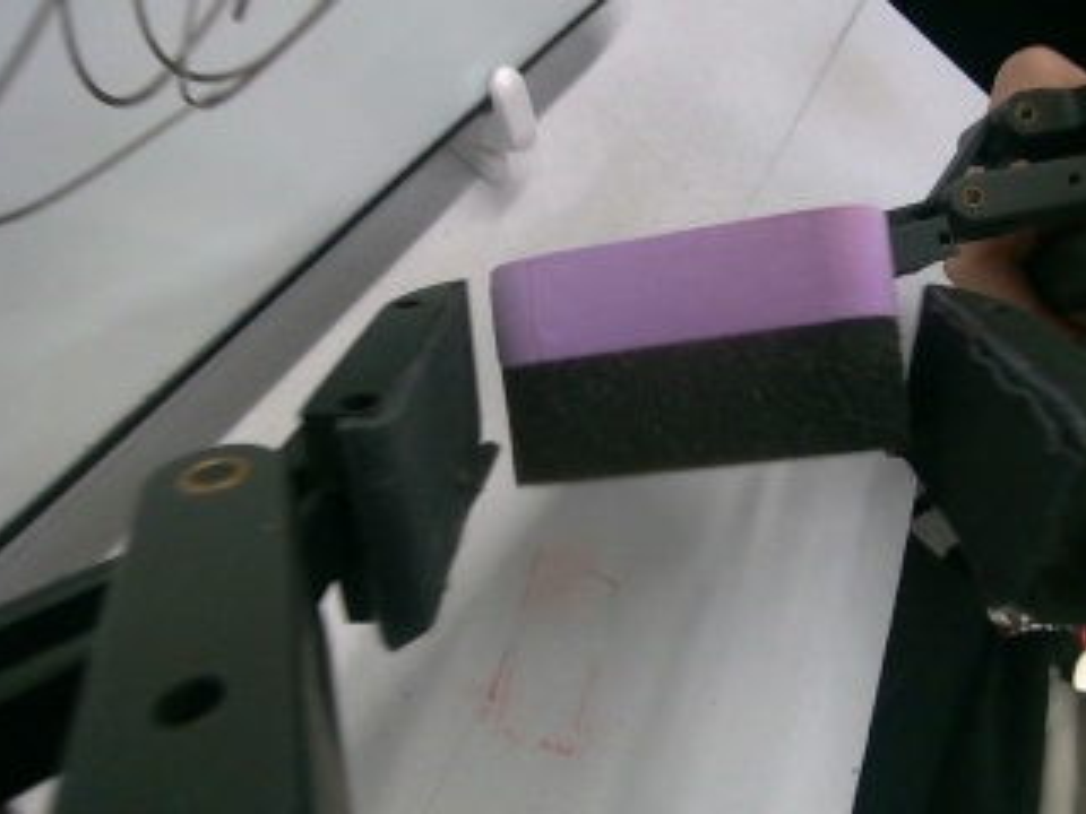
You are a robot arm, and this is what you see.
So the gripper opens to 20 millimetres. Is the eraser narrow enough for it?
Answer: no
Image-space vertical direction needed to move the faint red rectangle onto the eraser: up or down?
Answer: up
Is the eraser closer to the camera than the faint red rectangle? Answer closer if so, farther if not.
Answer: closer
